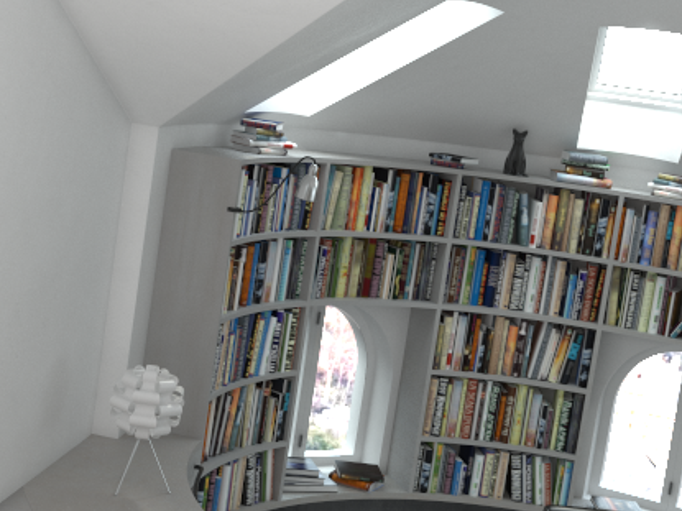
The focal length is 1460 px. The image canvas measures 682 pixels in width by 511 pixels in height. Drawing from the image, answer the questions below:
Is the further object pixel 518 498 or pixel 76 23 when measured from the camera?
pixel 518 498

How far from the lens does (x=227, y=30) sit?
537 centimetres

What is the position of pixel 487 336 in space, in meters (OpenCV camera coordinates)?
(0.83, 0.46, 8.45)

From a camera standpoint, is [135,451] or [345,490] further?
[345,490]

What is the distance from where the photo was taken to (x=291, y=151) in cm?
772

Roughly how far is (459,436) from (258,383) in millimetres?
1436

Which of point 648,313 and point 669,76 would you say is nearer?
point 648,313

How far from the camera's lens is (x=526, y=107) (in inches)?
320

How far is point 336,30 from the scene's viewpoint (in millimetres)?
5813

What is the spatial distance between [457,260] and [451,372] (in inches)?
25.1

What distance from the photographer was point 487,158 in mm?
8603

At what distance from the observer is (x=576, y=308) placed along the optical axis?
27.8ft

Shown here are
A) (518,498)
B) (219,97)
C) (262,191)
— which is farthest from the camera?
(518,498)

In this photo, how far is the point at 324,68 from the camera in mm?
7744

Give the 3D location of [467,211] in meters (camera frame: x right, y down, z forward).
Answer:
(0.71, -0.25, 8.32)

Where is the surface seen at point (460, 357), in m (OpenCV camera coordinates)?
(0.68, 0.58, 8.44)

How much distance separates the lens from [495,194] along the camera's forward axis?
8.34m

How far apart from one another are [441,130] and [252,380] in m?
1.90

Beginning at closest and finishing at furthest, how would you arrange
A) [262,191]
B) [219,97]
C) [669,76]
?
[219,97]
[262,191]
[669,76]

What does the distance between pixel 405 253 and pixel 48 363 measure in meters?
2.77

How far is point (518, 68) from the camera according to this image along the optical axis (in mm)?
7740

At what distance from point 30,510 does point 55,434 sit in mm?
616

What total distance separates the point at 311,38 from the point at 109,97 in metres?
1.03
